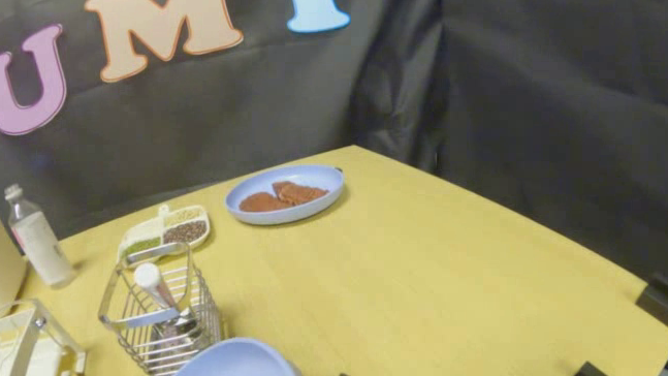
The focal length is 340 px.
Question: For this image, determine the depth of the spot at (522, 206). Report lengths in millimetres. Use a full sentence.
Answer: By my estimate, the spot at (522, 206) is 864mm from the camera.

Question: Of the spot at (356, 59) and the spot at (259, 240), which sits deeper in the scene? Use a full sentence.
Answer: Of the pair the spot at (356, 59) and the spot at (259, 240), the one farther out is the spot at (356, 59).

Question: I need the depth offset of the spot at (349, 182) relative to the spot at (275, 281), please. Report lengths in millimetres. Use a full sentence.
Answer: The depth of the spot at (349, 182) minus the depth of the spot at (275, 281) comes out to 247mm.

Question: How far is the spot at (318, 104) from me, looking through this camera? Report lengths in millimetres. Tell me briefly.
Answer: The spot at (318, 104) lies at roughly 856mm from the camera.

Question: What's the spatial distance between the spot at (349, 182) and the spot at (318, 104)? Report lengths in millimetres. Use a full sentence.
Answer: A straight line from the spot at (349, 182) to the spot at (318, 104) would be 348mm long.

